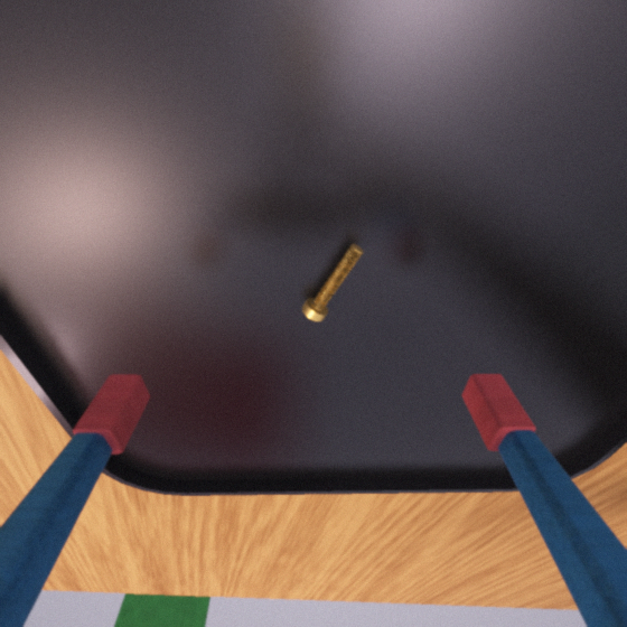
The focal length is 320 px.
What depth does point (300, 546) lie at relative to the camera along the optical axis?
0.983 feet

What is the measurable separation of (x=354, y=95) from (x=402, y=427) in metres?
0.159

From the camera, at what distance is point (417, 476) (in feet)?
0.702

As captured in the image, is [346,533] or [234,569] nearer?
[346,533]

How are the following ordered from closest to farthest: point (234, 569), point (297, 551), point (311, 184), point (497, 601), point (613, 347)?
point (311, 184) → point (613, 347) → point (297, 551) → point (234, 569) → point (497, 601)

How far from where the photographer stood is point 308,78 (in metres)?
0.083

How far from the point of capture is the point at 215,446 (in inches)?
7.38

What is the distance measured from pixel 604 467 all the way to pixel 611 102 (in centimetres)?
23.8

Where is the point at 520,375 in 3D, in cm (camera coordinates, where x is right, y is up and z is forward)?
(10.0, -3.0, 15.4)

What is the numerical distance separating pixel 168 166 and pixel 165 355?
0.082 meters

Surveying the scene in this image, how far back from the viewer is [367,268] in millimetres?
117

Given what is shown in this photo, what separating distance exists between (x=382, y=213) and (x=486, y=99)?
39 millimetres

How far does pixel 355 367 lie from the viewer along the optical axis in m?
0.149

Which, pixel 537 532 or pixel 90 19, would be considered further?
pixel 537 532

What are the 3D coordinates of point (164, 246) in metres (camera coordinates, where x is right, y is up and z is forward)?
(-0.052, 0.023, 0.111)

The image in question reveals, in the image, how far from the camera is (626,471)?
0.727 ft

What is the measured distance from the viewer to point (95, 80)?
0.270 feet
